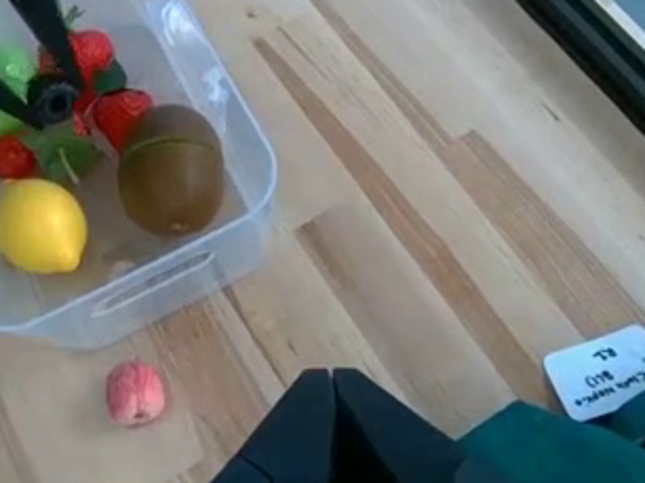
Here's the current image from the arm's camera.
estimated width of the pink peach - 2.9cm
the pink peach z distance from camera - 33.2cm
